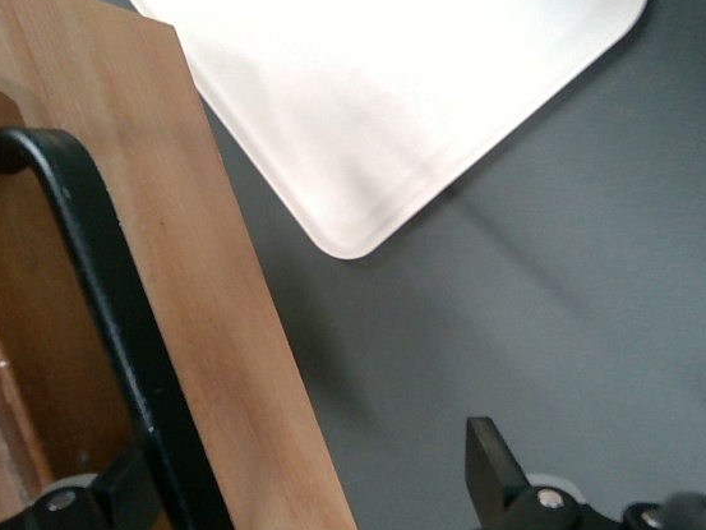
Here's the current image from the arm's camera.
What's the range from the camera to the cream tray at (x=379, y=91) in cm?

34.8

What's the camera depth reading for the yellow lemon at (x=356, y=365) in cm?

not in the image

